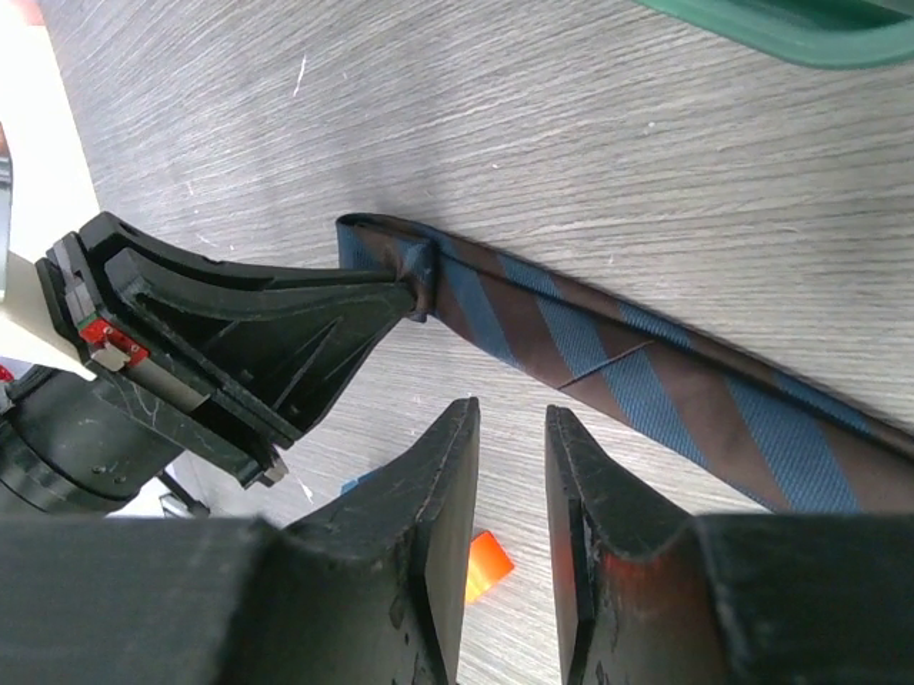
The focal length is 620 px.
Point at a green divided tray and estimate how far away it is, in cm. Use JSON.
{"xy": [826, 34], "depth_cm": 9.5}
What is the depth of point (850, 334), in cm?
18.2
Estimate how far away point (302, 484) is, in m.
0.473
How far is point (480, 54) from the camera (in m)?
0.246
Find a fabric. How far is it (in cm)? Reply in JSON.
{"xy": [813, 457], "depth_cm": 18.9}
